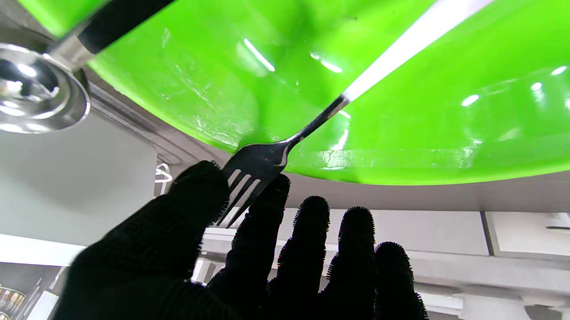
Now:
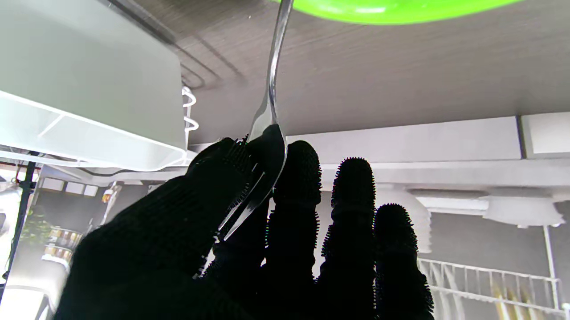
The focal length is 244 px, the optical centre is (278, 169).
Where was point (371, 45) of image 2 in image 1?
hidden
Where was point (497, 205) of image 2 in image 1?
[471, 304]
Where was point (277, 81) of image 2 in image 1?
hidden
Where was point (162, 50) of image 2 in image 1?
[139, 145]
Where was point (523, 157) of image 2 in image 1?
[490, 254]
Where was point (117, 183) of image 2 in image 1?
hidden
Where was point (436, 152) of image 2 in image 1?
[409, 241]
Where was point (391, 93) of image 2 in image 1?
[365, 186]
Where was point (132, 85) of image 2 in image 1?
[98, 190]
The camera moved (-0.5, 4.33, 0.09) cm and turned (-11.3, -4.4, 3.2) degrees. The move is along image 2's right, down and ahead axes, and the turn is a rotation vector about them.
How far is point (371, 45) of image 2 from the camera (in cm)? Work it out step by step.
Match in image 1: hidden, so can't triangulate
Depth: about 20.1 cm
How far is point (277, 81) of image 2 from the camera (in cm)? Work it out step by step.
Match in image 1: hidden, so can't triangulate
Depth: about 27.2 cm
